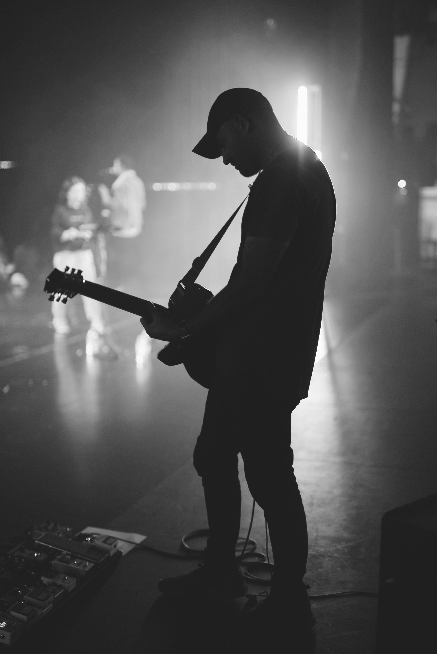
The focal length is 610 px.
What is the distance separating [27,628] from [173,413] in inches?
81.2

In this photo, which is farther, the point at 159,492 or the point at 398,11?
the point at 398,11

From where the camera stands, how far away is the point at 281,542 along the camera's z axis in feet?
5.31

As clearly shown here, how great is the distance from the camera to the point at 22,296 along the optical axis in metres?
6.74

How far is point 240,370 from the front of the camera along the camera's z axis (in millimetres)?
1578

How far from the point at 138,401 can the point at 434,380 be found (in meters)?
2.08

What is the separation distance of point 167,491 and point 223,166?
8016mm

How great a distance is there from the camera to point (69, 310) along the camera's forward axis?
675 cm

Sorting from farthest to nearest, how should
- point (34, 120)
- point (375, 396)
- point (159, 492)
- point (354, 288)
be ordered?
point (354, 288) → point (34, 120) → point (375, 396) → point (159, 492)

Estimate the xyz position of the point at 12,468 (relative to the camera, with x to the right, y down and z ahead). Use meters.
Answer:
(-0.97, 0.67, 2.89)

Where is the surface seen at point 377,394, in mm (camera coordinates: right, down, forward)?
(1042, 445, 3994)

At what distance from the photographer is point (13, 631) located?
1.58 meters

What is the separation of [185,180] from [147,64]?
8.27ft

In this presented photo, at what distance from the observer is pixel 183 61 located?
26.2 feet

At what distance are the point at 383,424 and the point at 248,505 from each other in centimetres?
127

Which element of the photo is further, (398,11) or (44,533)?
(398,11)

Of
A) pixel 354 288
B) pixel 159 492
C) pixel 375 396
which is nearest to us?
pixel 159 492

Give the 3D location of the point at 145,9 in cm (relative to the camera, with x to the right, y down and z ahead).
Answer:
(-76, -334, 641)

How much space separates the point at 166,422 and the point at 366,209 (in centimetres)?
691

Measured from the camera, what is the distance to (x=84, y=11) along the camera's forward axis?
5.74m

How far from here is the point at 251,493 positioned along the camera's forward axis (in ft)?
5.45

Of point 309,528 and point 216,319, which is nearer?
point 216,319

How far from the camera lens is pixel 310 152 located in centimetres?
158
